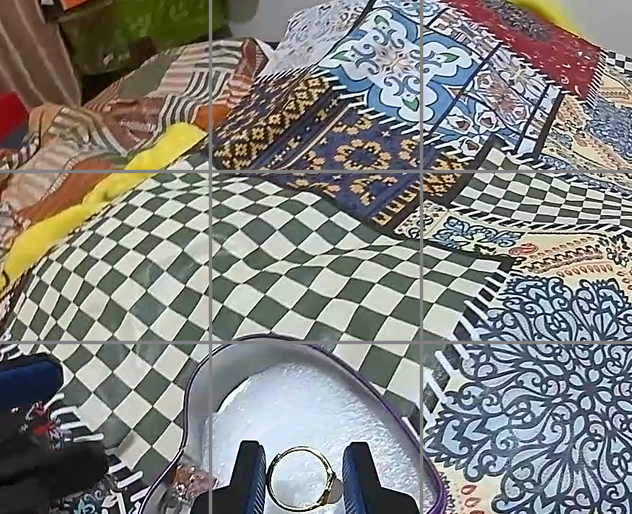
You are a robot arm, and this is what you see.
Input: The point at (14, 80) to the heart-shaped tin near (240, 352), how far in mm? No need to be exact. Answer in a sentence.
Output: The distance separating the point at (14, 80) and the heart-shaped tin near (240, 352) is roughly 1749 millimeters.
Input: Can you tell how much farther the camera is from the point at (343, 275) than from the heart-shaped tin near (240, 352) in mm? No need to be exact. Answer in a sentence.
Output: Behind the heart-shaped tin near (240, 352), at a greater camera distance, sits the point at (343, 275), by 53 millimeters.
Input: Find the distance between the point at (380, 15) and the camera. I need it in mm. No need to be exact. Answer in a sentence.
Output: The camera depth at the point at (380, 15) is 399 millimeters.
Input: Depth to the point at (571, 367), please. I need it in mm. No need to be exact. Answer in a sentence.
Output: The camera is separated from the point at (571, 367) by 157 millimeters.
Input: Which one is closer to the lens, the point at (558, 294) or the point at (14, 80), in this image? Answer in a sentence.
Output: Between the point at (558, 294) and the point at (14, 80), the one closer to the camera is the point at (558, 294).
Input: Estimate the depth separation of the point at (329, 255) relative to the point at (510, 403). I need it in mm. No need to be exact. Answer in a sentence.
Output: Seen from the camera, the point at (329, 255) lies further off than the point at (510, 403) by about 87 millimeters.
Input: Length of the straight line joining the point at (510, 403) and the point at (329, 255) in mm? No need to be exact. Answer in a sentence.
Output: The Euclidean distance from the point at (510, 403) to the point at (329, 255) measures 123 millimeters.
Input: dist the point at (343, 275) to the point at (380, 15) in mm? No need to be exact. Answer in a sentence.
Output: The distance from the point at (343, 275) to the point at (380, 15) is 316 millimeters.
